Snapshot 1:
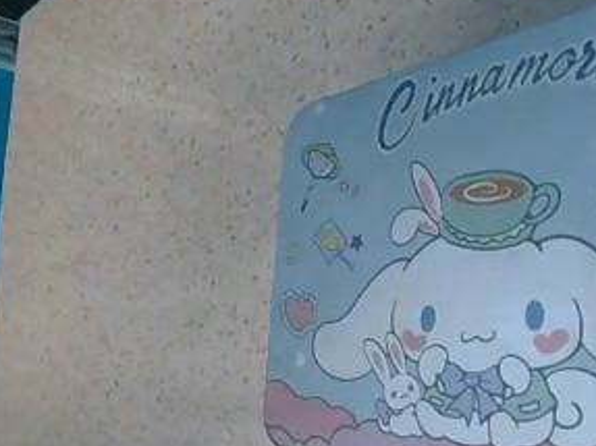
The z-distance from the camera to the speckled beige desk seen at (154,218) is 523 millimetres.
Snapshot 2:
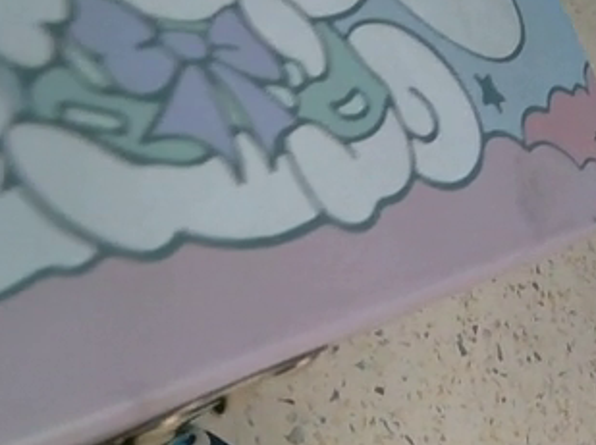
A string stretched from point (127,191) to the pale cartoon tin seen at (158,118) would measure 7 millimetres.
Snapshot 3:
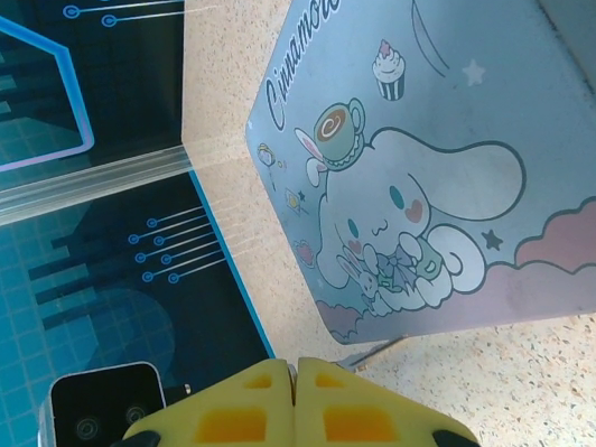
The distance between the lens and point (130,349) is 689 millimetres.
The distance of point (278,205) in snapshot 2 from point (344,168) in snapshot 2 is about 10 millimetres.
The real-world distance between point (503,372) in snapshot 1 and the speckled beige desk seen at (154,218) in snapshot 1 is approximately 330 millimetres.
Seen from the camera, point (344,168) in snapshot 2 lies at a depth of 72 millimetres.
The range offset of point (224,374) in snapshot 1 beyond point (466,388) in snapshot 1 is 199 millimetres.
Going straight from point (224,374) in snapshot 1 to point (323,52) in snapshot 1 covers 176 millimetres.
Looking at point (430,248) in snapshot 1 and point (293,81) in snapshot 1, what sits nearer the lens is point (430,248) in snapshot 1.
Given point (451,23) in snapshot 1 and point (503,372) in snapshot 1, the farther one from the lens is point (451,23) in snapshot 1.
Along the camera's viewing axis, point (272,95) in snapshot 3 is 200 millimetres out.
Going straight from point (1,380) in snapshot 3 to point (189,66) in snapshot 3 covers 529 millimetres.
